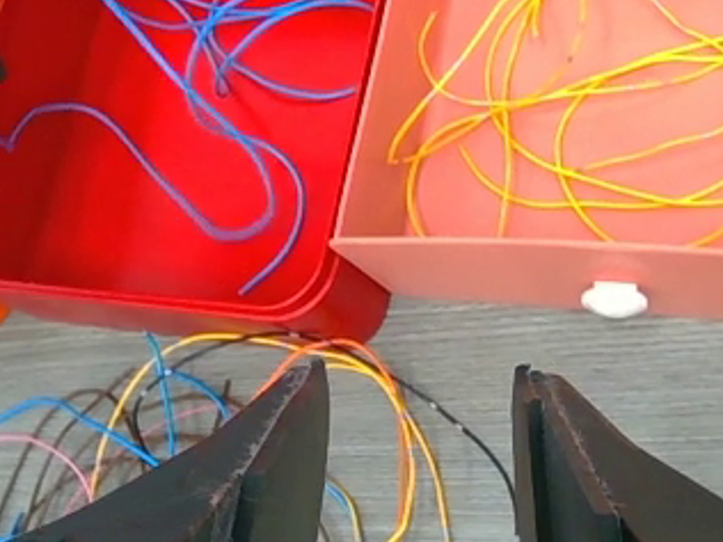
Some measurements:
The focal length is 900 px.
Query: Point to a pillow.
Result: This photo doesn't show any pillow.
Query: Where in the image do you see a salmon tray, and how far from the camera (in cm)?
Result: (664, 257), 26 cm
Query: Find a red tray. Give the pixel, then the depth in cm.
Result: (69, 200), 43 cm
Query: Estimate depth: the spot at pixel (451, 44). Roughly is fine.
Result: About 38 cm
